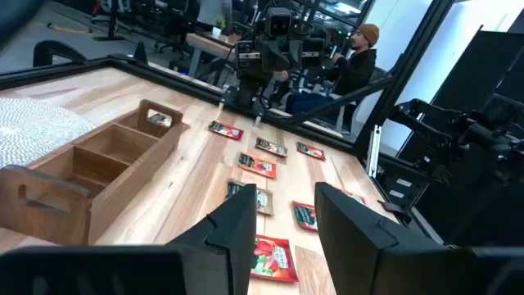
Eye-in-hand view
<question>Distance from the end of the fingers to the brown wooden tray located at (x=66, y=195), please.</question>
<answer>20.0 centimeters</answer>
